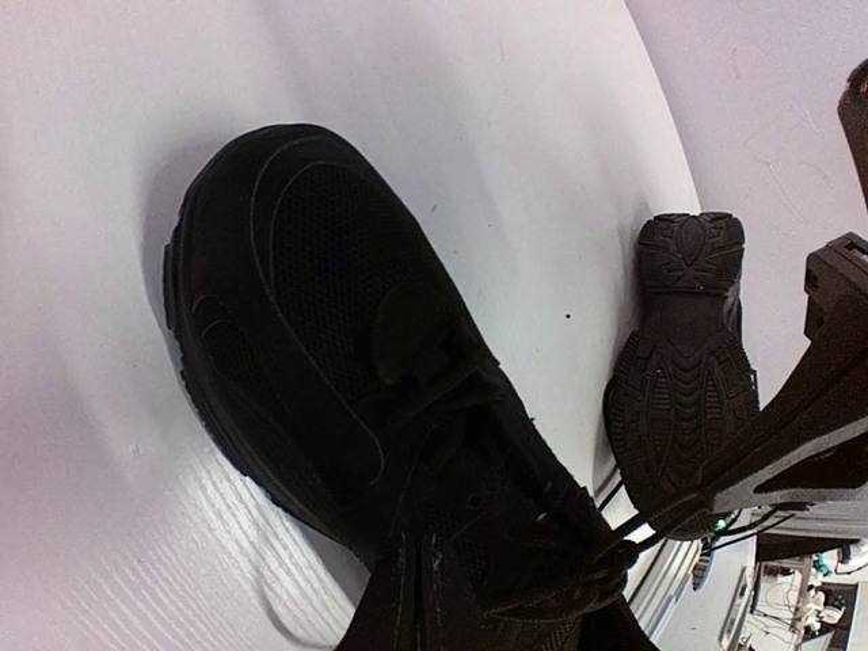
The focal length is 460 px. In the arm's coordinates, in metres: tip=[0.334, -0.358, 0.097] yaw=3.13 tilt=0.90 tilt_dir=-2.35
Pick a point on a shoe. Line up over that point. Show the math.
Shoe: at (682, 396)
Where the gripper would land: (346, 519)
Error right in the image ≈ 0.260 m
Error up in the image ≈ 0.027 m
Image right, in the arm's axes = (cos(yaw), sin(yaw)) = (cos(3.13), sin(3.13)) = (-1.000, 0.012)
Image up, in the arm's axes = (-sin(yaw), cos(yaw)) = (-0.012, -1.000)
Move = error right × image right + error up × image up = 0.260 × (-1.000, 0.012) + 0.027 × (-0.012, -1.000) = (-0.260, -0.024) m
Target = tip + move = (0.334, -0.358) + (-0.260, -0.024) = (0.074, -0.382) m
Length of the move = √((-0.260)² + (-0.024)²) = 0.261 m
Already lined up (within 0.02 m)? 0.261 ≥ 0.02, so no
